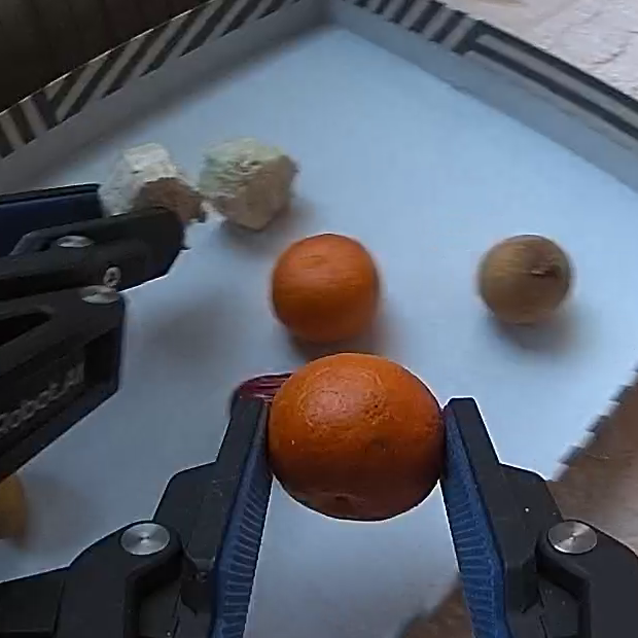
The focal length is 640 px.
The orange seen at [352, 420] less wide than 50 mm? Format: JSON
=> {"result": true}
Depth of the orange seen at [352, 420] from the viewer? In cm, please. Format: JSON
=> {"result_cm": 10.4}
